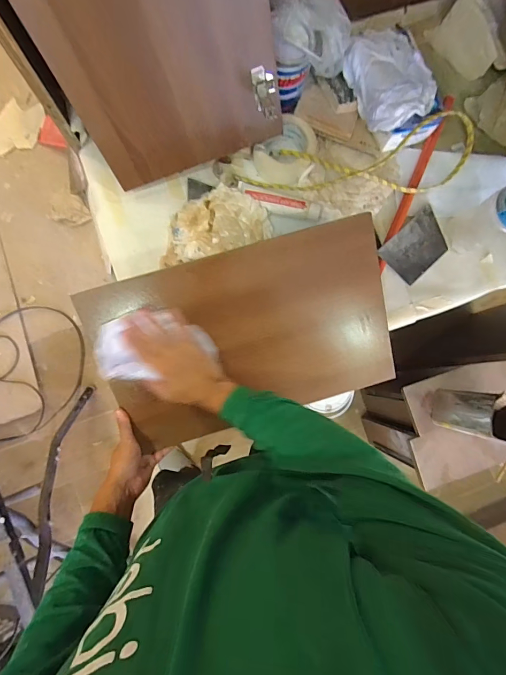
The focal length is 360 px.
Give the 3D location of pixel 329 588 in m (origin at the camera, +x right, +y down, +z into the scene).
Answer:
(0.050, 0.164, 0.238)

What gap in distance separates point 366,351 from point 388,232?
23.1 cm

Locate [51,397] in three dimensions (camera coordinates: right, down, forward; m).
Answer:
(-0.798, 0.236, 1.437)

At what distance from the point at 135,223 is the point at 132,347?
0.823ft

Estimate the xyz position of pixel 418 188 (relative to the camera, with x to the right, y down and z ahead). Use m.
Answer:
(0.304, -0.275, 0.670)

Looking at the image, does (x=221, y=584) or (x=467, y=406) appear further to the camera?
(x=467, y=406)

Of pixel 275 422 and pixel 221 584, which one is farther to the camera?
pixel 275 422

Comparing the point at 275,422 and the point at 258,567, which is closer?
the point at 258,567

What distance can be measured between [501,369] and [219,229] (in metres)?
0.90

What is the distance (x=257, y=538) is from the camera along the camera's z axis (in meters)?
0.33

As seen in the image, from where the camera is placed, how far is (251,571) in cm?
28.9

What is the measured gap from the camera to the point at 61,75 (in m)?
0.47

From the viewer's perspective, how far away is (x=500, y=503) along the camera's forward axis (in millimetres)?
1373

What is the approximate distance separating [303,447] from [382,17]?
81.1cm

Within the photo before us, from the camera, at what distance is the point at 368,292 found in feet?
2.10

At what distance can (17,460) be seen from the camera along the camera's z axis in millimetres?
1360

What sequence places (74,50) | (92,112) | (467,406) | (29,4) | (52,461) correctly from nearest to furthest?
(29,4), (74,50), (92,112), (467,406), (52,461)

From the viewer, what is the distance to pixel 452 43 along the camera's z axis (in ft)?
2.27

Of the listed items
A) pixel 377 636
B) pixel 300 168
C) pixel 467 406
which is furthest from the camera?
pixel 467 406

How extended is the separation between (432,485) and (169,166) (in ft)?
3.48

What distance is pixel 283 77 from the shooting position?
1.964 feet

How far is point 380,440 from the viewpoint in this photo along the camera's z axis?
1429mm

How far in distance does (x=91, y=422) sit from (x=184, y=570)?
4.204ft
